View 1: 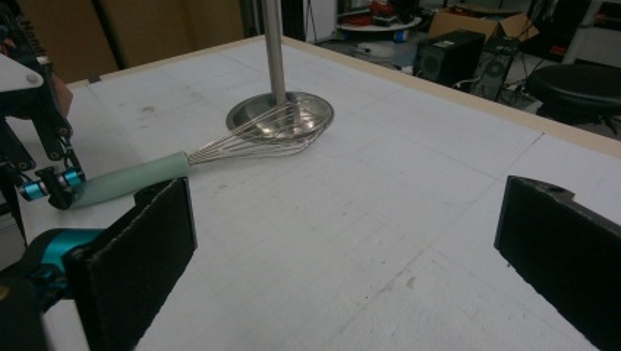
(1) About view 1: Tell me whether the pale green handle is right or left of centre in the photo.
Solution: left
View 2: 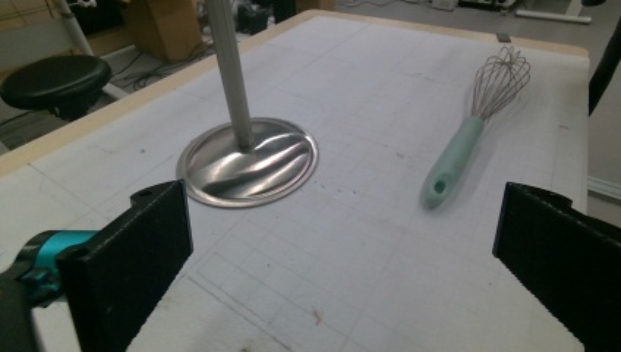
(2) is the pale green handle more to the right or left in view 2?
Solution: right
